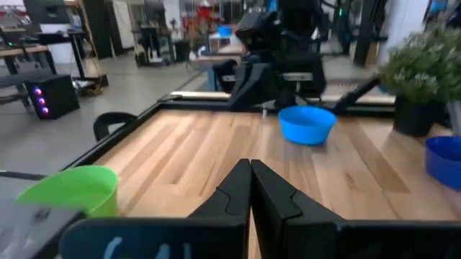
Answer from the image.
1. Would the green mini bowl located at (81, 187) be cut away before the middle if you cropped the photo bit by bit from its left side?
yes
2. In a horizontally flipped print of this photo, which half, right or left, should you tell a friend to check for the part of the green mini bowl located at (81, 187)?
right
